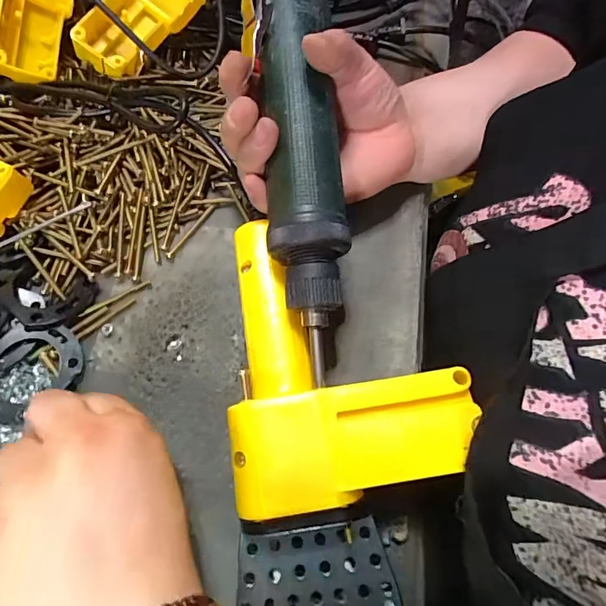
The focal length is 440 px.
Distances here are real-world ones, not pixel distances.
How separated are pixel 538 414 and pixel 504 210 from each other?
102mm

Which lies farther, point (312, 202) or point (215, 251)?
point (215, 251)

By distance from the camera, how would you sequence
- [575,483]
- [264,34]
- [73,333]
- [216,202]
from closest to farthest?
[575,483], [264,34], [73,333], [216,202]

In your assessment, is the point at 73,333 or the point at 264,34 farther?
the point at 73,333

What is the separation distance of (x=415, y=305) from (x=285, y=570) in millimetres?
155

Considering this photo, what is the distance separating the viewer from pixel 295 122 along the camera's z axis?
213 mm

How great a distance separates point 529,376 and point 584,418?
26 millimetres

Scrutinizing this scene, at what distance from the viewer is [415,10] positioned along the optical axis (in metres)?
0.380

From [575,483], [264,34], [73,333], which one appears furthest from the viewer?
[73,333]

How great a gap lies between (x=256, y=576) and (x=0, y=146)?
1.001ft

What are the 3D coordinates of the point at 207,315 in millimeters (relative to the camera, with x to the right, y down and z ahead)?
(-59, 6, 267)

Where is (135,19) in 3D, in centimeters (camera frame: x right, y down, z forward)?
(-13.3, -22.4, 31.3)

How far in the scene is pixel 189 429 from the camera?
24.9 cm

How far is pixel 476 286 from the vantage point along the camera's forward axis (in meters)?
0.237

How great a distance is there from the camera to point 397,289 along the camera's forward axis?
0.926ft

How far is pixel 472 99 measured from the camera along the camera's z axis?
282 mm

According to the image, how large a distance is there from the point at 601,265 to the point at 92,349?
26.4 cm

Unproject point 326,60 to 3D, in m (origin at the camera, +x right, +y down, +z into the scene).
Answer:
(0.011, -0.120, 0.204)

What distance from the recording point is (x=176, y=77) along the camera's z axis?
302 millimetres

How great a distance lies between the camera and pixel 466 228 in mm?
257

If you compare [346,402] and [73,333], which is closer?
[346,402]

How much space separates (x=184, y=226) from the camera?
292 mm

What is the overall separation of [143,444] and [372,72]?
22.3 cm
